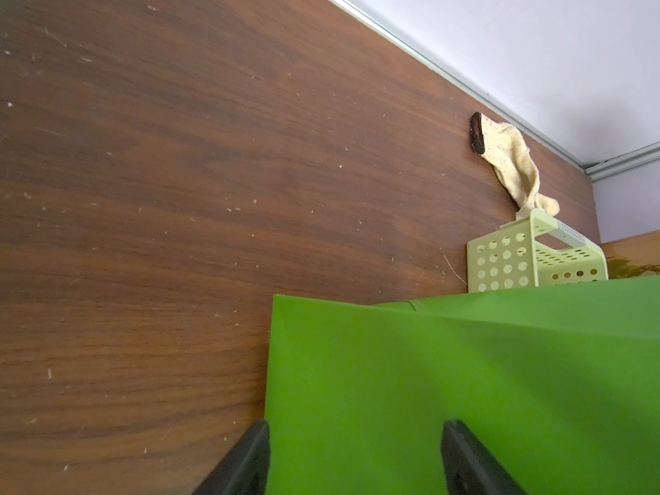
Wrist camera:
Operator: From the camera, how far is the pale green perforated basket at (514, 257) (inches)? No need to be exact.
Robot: 11 in
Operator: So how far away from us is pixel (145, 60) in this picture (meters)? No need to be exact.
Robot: 0.21 m
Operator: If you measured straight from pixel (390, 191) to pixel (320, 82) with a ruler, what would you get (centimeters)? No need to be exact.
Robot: 12 cm
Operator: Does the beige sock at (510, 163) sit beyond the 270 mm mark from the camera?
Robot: Yes
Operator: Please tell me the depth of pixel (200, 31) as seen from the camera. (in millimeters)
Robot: 237 mm
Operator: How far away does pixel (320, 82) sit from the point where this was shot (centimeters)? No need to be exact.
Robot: 29 cm
